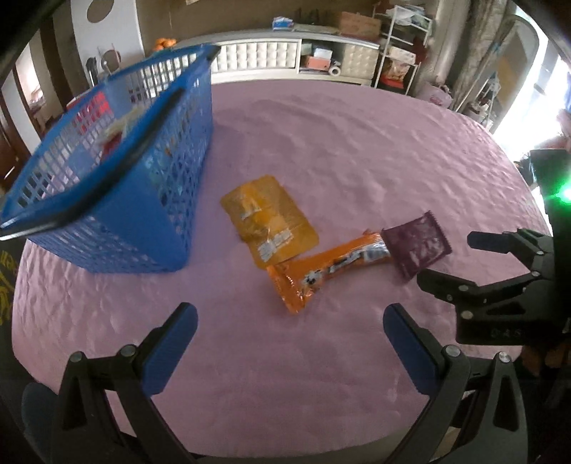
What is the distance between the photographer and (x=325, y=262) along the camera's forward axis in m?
0.154

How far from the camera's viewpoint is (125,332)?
0.444 ft

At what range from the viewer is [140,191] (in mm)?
87

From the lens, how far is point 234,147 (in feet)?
0.802

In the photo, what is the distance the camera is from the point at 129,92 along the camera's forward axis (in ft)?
0.620

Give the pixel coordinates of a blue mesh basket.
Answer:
(107, 168)

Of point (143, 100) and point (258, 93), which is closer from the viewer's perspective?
point (143, 100)

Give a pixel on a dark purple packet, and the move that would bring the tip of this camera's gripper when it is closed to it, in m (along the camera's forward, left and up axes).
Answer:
(416,247), offset (0.055, -0.123, 0.026)

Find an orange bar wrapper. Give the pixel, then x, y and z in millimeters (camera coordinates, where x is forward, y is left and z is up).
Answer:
[327,268], at (153, -27, -21)

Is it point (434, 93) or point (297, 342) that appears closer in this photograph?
point (297, 342)

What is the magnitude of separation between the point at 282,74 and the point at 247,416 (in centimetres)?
167.5

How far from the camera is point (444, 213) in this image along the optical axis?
217 mm

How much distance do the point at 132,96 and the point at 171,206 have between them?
9.14 inches

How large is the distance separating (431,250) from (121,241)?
0.257 metres

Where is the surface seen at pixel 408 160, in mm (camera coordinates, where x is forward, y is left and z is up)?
(257, -166, 108)

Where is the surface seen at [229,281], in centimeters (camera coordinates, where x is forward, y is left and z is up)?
(16.7, 4.7, -3.4)

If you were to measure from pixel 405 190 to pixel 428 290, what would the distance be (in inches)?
5.54

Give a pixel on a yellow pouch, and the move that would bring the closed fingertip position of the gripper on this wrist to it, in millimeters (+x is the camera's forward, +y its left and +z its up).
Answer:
(269, 218), offset (60, 16, 52)

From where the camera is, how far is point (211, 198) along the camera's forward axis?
20.6cm

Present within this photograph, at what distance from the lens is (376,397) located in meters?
0.126

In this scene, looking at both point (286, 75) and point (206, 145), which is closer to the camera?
point (206, 145)
